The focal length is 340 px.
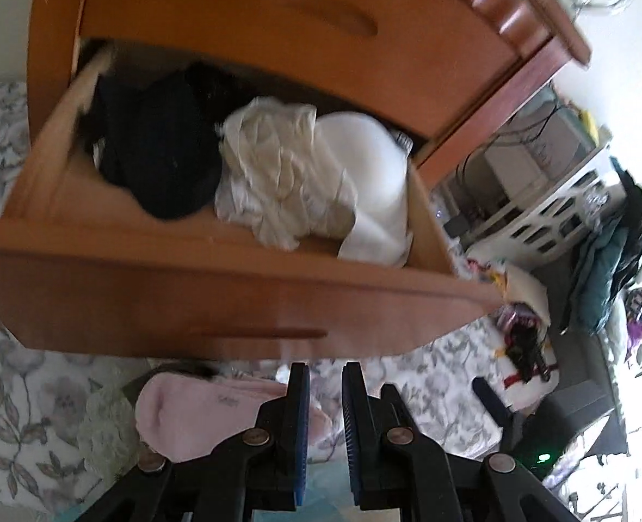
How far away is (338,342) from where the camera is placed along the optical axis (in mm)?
265

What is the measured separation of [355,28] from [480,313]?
0.26 meters

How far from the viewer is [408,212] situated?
0.35 metres

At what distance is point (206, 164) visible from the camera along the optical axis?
0.26 m

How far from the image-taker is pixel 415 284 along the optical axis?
0.20 meters

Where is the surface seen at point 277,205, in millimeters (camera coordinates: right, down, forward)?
(-37, -47, 281)

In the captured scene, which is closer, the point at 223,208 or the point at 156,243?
the point at 156,243

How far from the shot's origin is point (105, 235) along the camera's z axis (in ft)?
0.39

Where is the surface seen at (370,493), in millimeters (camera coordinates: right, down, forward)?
(11, 50, 59)

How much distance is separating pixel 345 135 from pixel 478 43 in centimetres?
16.1

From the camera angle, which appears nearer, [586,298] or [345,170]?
[345,170]

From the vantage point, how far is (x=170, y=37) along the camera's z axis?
200mm

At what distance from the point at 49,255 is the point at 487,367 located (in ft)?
2.41

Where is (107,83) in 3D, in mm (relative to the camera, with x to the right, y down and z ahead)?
(-192, -166, 227)

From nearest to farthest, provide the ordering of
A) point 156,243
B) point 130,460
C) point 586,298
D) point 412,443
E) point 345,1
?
point 412,443 → point 156,243 → point 345,1 → point 130,460 → point 586,298

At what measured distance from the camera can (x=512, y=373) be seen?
2.192 ft

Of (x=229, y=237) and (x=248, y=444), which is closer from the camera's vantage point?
(x=248, y=444)

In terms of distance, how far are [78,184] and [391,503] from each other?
28.9 cm

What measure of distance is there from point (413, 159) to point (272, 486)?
380mm

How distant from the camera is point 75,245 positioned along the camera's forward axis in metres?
0.11

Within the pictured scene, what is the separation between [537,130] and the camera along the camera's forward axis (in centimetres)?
63.8

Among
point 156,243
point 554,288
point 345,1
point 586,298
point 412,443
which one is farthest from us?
point 554,288

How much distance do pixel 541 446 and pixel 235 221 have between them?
269mm
